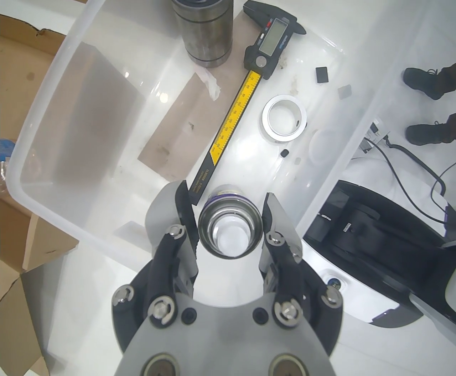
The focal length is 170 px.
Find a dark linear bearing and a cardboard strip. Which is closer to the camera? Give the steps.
Dark linear bearing: at (207, 31), depth ≈ 13.6 cm
Cardboard strip: at (174, 131), depth ≈ 19.4 cm
Depths: 13.6 < 19.4
Answer: dark linear bearing
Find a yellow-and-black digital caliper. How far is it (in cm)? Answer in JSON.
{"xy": [232, 117], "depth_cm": 18.5}
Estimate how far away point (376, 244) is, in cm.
62.2
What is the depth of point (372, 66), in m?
0.184
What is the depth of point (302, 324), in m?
0.056
